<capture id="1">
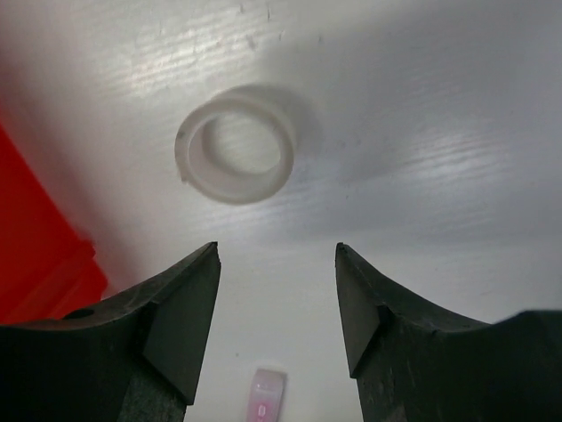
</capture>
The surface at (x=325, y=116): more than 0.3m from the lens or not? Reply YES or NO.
NO

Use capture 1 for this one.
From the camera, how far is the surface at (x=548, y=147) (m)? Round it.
0.15

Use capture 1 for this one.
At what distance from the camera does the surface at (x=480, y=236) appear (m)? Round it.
0.18

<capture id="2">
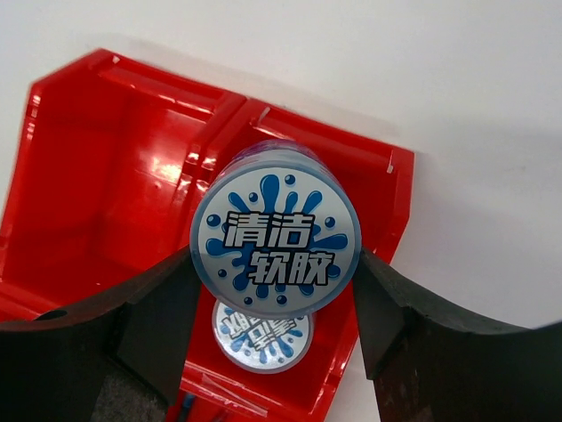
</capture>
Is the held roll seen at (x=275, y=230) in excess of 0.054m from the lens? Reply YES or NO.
YES

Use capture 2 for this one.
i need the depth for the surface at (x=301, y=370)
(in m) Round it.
0.23

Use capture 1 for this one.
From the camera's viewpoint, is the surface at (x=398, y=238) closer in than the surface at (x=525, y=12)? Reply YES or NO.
NO

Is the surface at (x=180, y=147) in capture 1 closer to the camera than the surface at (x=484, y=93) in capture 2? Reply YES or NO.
YES

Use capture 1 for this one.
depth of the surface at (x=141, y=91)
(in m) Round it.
0.16

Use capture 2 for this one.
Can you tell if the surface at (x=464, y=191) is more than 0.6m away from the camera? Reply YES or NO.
NO

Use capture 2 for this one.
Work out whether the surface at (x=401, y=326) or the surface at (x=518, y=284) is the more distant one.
surface at (x=518, y=284)

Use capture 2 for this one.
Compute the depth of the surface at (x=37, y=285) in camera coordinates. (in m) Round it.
0.24

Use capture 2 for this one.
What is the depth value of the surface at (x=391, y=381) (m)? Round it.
0.09

